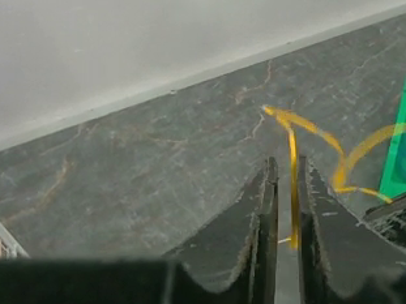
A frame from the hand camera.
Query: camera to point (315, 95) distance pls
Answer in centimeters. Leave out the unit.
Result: 77
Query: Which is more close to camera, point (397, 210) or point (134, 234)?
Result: point (397, 210)
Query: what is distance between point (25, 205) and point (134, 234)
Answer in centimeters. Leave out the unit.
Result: 15
